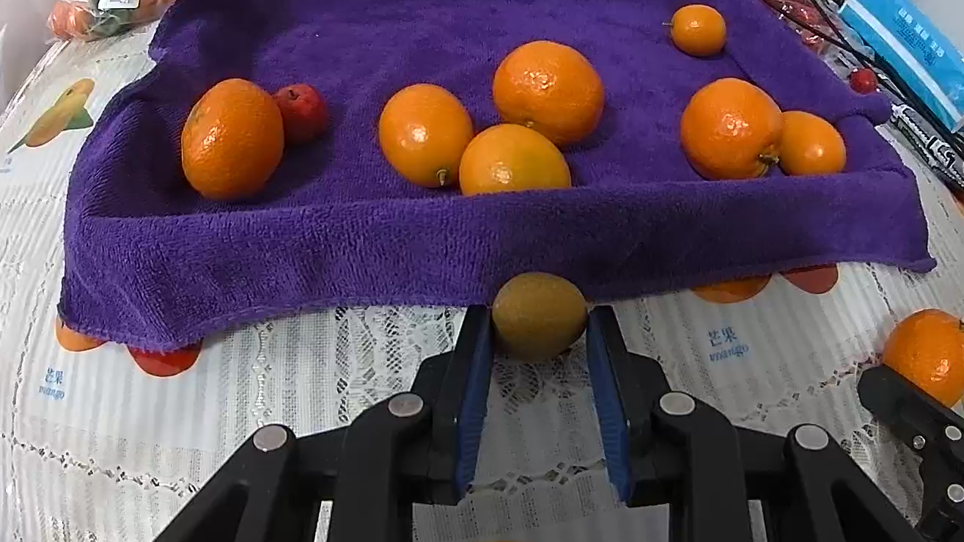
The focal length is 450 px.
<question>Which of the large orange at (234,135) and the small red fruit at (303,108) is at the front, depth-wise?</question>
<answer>The nearer one is the large orange.</answer>
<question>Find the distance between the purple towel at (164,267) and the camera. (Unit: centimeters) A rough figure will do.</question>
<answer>Its depth is about 9 centimeters.</answer>
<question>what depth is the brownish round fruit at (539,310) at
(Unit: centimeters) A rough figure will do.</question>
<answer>Somewhere near 11 centimeters.</answer>
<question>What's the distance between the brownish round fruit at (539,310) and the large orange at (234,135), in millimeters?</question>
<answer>Straight line: 108 millimeters.</answer>
